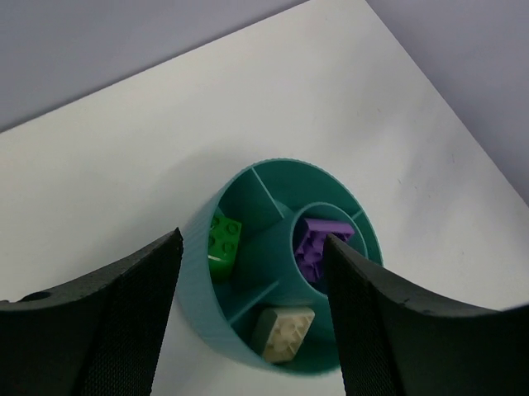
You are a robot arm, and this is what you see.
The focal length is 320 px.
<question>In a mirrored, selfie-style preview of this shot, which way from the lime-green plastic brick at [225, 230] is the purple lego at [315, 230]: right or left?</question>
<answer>left</answer>
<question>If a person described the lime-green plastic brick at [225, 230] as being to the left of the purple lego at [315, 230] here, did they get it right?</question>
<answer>yes</answer>
